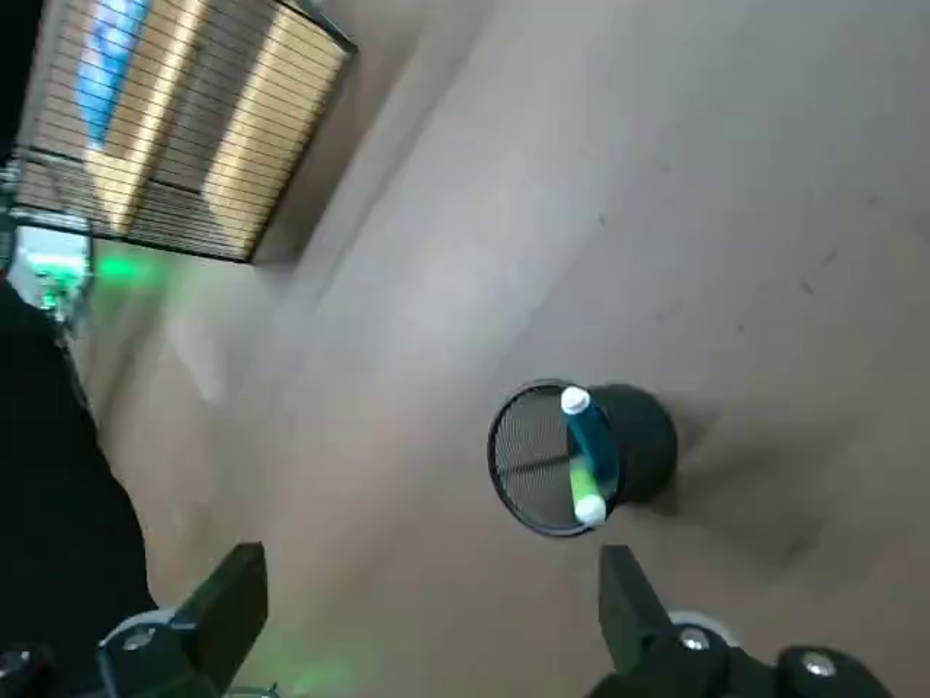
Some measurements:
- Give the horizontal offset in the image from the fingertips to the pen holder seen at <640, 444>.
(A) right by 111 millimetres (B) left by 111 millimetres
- A
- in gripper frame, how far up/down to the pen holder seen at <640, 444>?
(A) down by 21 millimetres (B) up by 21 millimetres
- A
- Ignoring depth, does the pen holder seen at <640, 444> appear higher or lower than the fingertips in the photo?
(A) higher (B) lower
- A
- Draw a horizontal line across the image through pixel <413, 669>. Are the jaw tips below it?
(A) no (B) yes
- A
